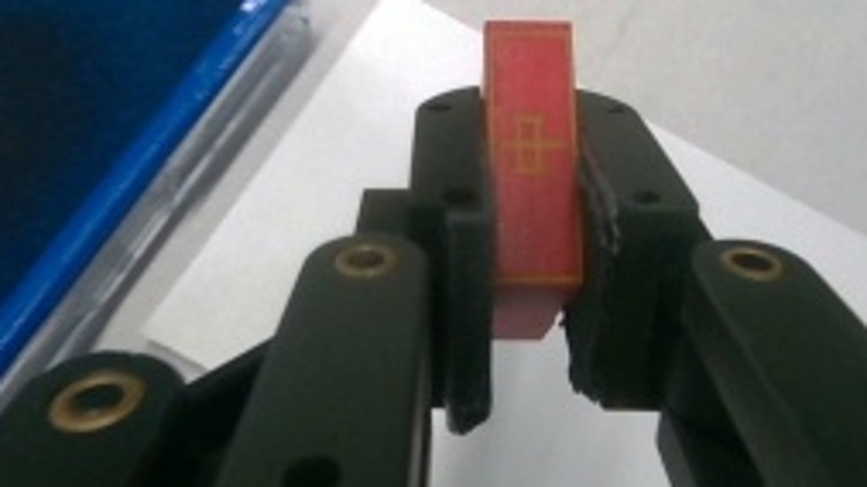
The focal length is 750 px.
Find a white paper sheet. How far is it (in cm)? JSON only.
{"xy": [340, 135], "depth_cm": 17.2}
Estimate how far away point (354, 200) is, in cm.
16.7
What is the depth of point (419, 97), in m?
0.178
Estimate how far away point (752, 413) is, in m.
0.066
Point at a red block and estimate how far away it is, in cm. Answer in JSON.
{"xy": [532, 173], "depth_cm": 10.0}
